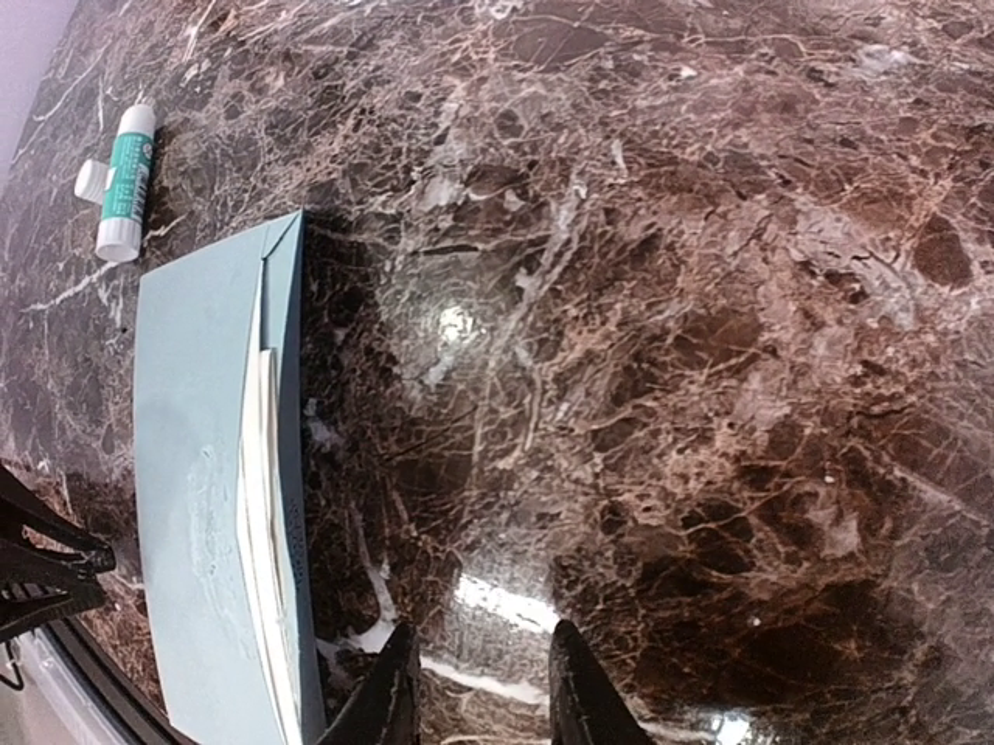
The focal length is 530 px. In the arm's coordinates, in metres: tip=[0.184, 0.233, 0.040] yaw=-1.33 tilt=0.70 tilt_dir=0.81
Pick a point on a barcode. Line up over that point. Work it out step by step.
Barcode: at (143, 171)
Where the gripper would land: (540, 598)
Offset right in the image ≈ -0.201 m
Offset up in the image ≈ 0.171 m
Image right, in the arm's axes = (cos(yaw), sin(yaw)) = (cos(-1.33), sin(-1.33)) = (0.238, -0.971)
Image up, in the arm's axes = (-sin(yaw), cos(yaw)) = (0.971, 0.238)
Move = offset right · image right + offset up · image up = -0.201 · (0.238, -0.971) + 0.171 · (0.971, 0.238) = (0.118, 0.236) m
Goal = tip + move = (0.184, 0.233) + (0.118, 0.236) = (0.302, 0.469) m
Length of the move = √(0.118² + 0.236²) = 0.264 m
Lined up to begin with (within 0.02 m)? 0.264 ≥ 0.02, so no
